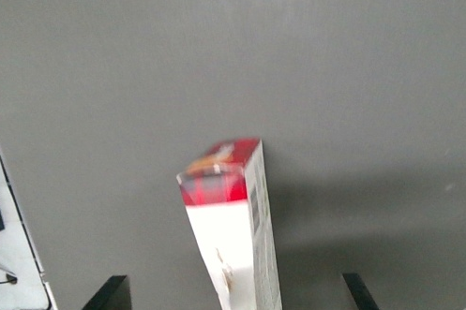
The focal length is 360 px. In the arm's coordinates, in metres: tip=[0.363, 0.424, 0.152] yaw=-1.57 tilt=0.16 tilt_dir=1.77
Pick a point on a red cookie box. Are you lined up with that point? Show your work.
Red cookie box: pixel (238, 251)
Where the gripper would land: (252, 232)
Offset right in the picture ≈ -0.007 m
Offset up in the picture ≈ -0.010 m
Picture right, in the arm's axes = (cos(yaw), sin(yaw)) = (cos(-1.57), sin(-1.57)) = (0.001, -1.000)
Picture up, in the arm's axes = (-sin(yaw), cos(yaw)) = (1.000, 0.001)
Move = offset right × picture right + offset up × picture up = -0.007 × (0.001, -1.000) + (-0.010) × (1.000, 0.001) = (-0.010, 0.007) m
Target = tip + move = (0.363, 0.424) + (-0.010, 0.007) = (0.353, 0.431) m
Length of the move = √((-0.010)² + 0.007²) = 0.012 m
Lined up (within 0.02 m)? 0.012 < 0.02, so yes
